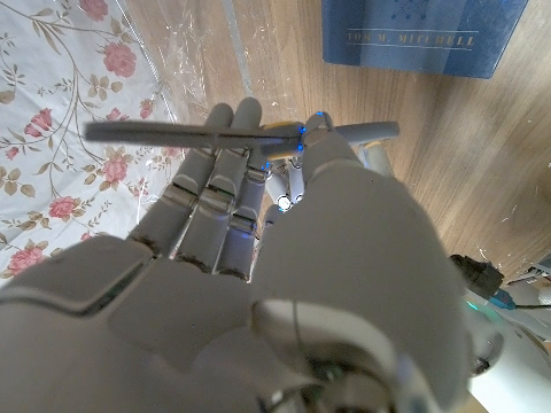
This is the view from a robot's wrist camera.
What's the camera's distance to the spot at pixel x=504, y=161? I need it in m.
0.311

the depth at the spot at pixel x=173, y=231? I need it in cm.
9.6

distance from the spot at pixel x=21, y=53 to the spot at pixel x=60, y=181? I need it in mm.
206

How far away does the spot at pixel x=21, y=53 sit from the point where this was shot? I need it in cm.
39.2

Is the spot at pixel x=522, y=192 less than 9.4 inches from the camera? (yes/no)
No.

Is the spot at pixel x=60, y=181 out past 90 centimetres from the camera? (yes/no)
No.

